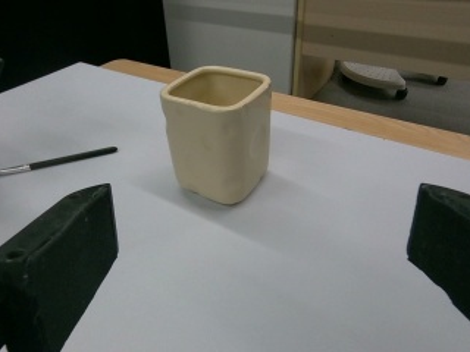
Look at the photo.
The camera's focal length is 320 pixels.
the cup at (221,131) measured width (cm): 9.4
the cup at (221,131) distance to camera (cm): 25.2
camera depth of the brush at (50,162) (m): 0.379
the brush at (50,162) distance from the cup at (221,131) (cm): 24.4
